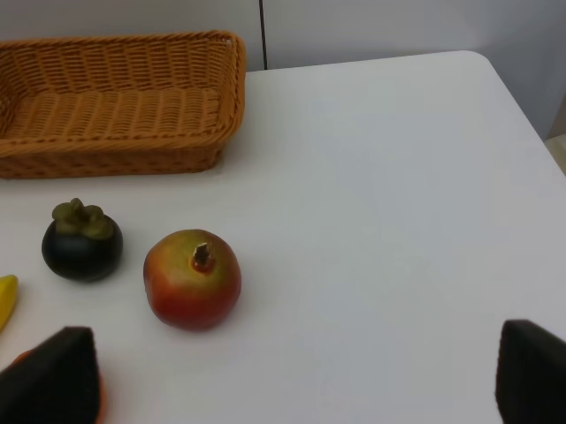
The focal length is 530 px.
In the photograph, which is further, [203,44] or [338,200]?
[203,44]

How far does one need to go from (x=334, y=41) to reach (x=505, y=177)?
0.283 m

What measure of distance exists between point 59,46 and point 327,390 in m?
0.501

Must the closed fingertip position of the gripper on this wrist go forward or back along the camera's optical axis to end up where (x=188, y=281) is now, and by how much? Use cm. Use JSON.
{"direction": "forward", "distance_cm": 26.3}

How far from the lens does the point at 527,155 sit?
532 millimetres

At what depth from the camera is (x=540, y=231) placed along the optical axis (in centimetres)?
46.7

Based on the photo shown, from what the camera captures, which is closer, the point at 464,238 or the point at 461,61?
the point at 464,238

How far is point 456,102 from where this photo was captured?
598 millimetres

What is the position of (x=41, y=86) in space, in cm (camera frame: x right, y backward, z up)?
(-29.4, -66.0, 15.9)

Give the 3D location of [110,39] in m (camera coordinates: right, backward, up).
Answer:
(-0.198, -0.626, 0.205)

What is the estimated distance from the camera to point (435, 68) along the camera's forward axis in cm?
64.4

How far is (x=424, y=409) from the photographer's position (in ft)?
1.211

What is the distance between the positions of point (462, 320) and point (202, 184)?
272 mm

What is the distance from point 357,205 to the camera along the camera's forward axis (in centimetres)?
50.1

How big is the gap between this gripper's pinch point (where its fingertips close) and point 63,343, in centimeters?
5.0

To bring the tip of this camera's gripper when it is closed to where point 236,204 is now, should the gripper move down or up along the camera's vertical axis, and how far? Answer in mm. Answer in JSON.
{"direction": "up", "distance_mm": 41}

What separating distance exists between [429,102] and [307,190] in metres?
0.193

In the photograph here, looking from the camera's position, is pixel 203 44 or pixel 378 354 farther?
pixel 203 44

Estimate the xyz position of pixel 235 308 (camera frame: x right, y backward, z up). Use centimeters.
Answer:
(-3.7, -43.2, -7.6)

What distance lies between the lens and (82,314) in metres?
0.438

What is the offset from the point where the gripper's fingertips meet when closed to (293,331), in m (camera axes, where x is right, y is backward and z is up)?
(0.005, -0.295, -0.060)

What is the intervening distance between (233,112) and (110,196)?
5.83 inches

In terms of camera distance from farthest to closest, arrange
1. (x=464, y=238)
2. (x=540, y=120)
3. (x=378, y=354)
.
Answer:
(x=540, y=120), (x=464, y=238), (x=378, y=354)

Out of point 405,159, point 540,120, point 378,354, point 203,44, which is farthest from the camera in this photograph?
point 540,120

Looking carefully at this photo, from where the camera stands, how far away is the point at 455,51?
66.6cm

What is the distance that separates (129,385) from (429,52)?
0.533 m

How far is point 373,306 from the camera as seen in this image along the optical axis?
0.426m
